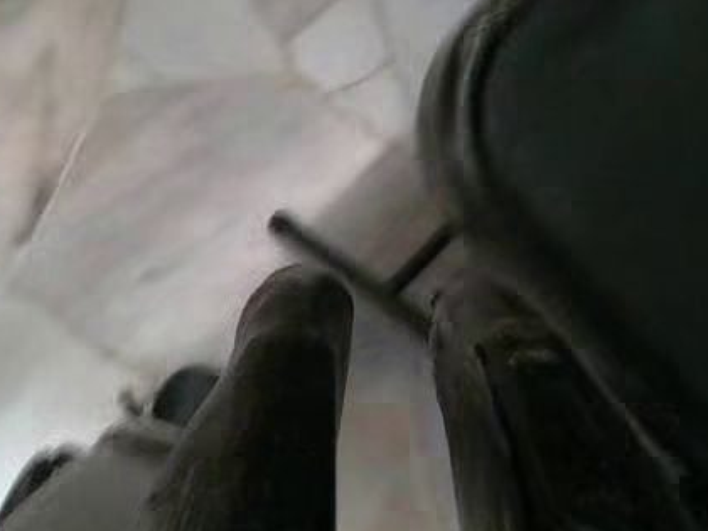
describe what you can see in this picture two dark gripper fingers reach up from the bottom over a pale tiled floor, with a thin dark bar that branches near their tips and a big dark object with a rounded edge on the right.
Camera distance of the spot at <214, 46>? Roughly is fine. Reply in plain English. About 0.64 metres.
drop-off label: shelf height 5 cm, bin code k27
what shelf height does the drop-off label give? the label gives a shelf height of 5 cm.
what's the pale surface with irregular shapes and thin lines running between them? a stone-tiled floor
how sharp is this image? pretty blurry
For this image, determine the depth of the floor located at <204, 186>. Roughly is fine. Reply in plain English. It's about 0.64 metres away.
